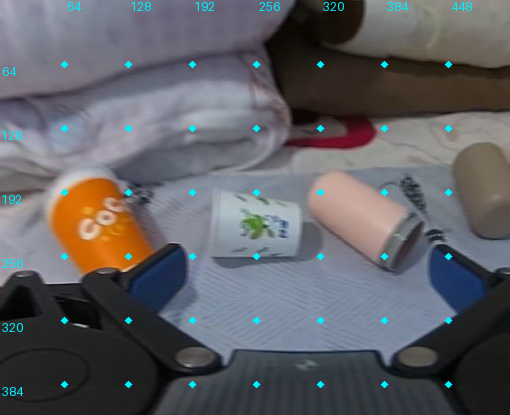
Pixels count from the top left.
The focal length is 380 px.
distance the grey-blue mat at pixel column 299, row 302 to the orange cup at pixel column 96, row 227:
19.0 cm.
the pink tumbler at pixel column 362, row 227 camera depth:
34.6 cm.
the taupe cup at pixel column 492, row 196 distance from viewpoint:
35.2 cm.
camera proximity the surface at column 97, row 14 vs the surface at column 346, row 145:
The surface at column 97, row 14.
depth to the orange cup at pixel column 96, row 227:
30.6 cm.
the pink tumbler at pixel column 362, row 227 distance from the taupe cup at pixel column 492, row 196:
15.7 cm.
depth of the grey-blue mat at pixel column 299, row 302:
33.7 cm.
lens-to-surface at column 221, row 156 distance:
46.5 cm.
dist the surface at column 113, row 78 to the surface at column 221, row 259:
23.8 cm.
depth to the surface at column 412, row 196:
44.0 cm.
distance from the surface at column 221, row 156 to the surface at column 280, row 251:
16.8 cm.
